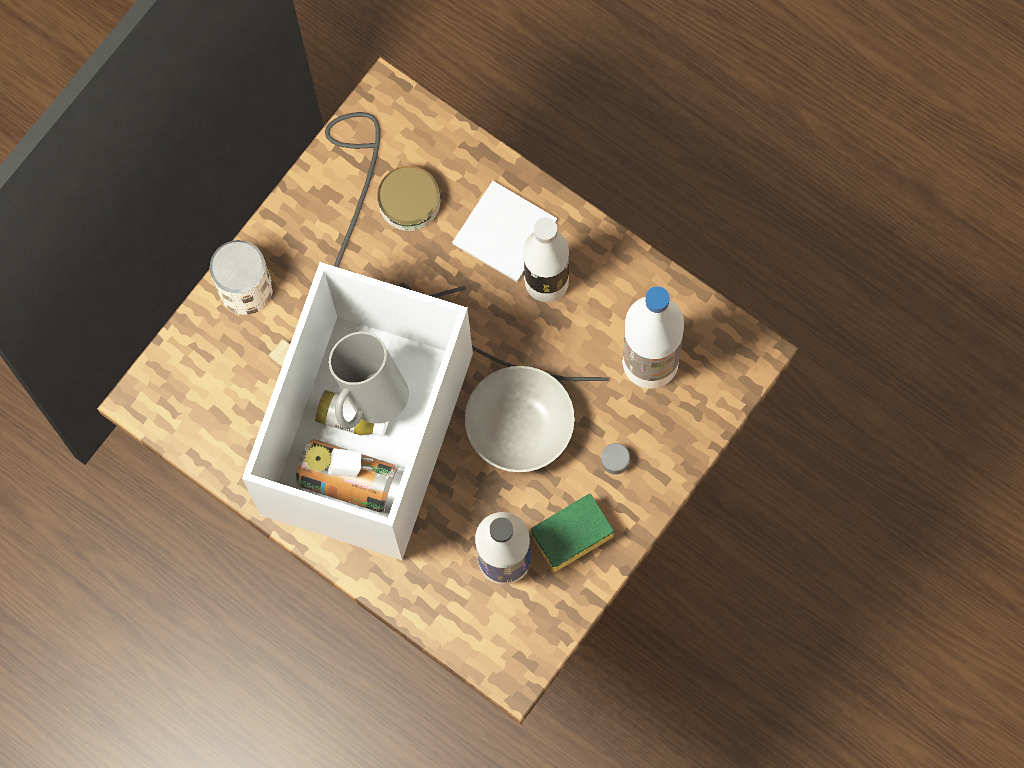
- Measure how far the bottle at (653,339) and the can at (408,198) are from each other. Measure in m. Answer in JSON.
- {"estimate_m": 0.45}
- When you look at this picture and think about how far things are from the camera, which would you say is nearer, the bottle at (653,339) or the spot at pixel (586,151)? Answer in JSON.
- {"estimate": "bottle at (653,339)"}
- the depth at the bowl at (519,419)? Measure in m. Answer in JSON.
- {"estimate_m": 3.77}
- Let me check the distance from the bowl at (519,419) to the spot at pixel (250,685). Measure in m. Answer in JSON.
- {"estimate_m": 0.89}
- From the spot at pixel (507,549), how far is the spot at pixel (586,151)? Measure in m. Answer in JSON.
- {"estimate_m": 1.24}
